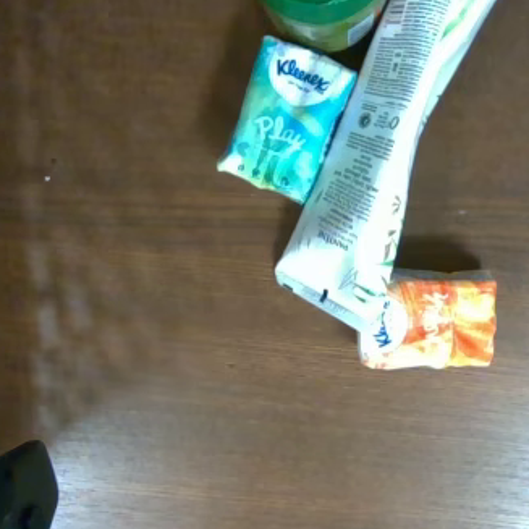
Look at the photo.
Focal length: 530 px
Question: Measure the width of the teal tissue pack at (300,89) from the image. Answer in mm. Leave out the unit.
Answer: 46

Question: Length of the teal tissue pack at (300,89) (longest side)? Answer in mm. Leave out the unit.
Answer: 73

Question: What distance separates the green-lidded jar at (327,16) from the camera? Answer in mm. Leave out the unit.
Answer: 224

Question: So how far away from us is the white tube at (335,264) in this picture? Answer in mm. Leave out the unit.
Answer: 280

